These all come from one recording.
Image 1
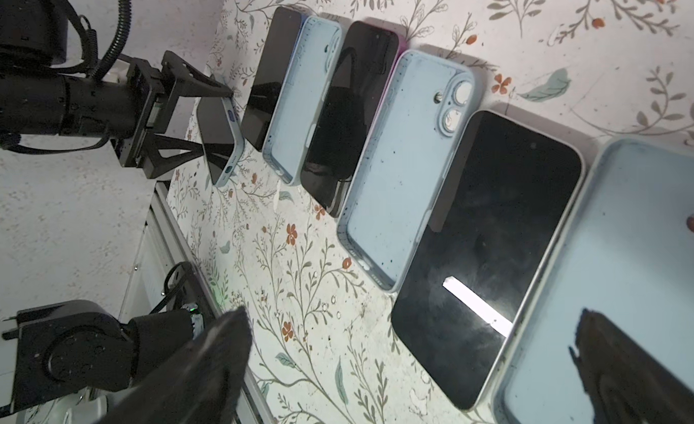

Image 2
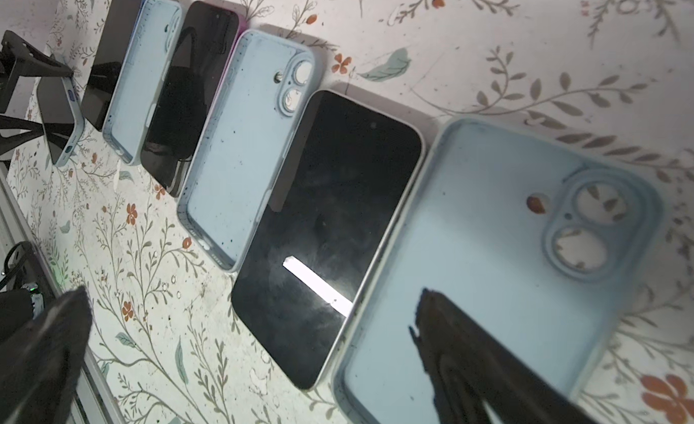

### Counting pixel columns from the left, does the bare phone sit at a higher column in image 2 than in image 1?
no

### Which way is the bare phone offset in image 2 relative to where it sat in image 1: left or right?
left

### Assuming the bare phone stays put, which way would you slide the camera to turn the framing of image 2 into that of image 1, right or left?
left

